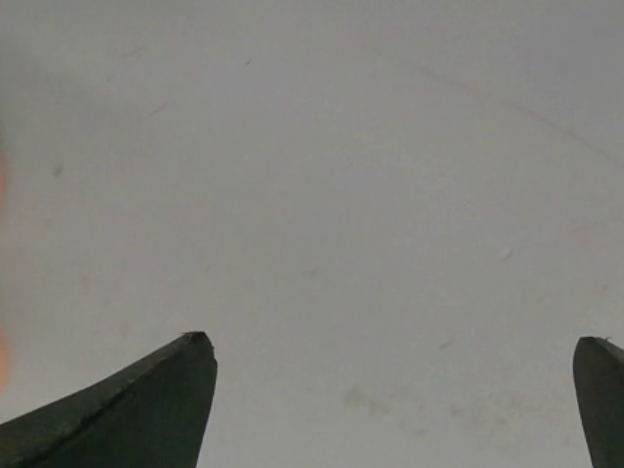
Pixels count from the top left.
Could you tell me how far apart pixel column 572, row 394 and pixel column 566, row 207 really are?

approximately 98 mm

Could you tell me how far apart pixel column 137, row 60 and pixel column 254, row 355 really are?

approximately 155 mm

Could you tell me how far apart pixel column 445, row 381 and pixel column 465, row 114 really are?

approximately 135 mm

